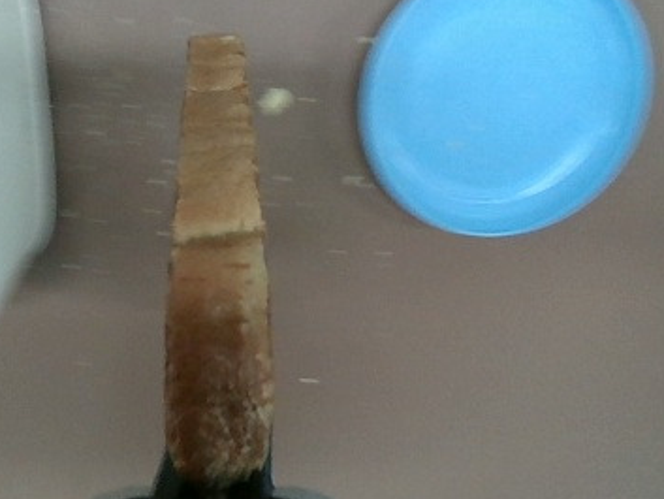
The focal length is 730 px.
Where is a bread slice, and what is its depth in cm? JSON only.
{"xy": [219, 338], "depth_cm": 11.8}
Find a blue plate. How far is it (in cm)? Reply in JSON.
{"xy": [508, 74], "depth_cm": 50.3}
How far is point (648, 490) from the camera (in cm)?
64.0
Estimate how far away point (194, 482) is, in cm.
12.6
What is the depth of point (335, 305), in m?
0.556
